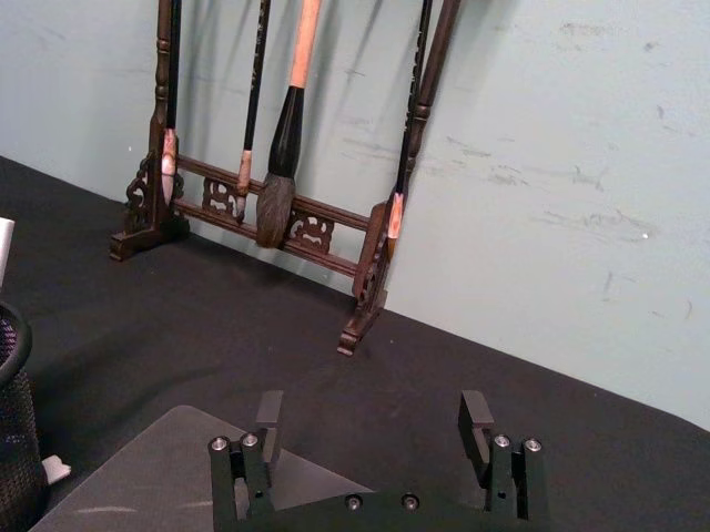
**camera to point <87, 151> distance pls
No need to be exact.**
55 centimetres

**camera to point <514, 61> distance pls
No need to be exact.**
34 centimetres

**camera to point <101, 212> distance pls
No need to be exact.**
52 centimetres

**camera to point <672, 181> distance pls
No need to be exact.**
32 centimetres

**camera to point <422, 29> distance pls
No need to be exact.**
31 centimetres

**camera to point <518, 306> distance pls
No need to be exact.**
40 centimetres

